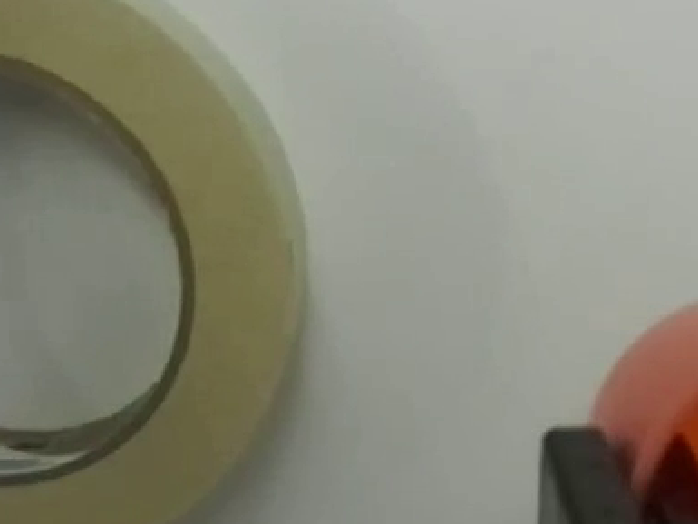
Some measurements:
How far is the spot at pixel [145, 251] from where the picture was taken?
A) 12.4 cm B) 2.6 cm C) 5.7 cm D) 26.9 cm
D
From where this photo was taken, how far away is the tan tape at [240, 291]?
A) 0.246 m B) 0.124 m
A
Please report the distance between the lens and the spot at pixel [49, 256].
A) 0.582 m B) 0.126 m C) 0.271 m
C
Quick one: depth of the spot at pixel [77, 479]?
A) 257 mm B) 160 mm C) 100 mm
A
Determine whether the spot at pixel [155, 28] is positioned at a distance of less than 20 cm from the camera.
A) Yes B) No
B
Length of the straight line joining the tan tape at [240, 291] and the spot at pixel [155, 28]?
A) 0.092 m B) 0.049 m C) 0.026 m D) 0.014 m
B
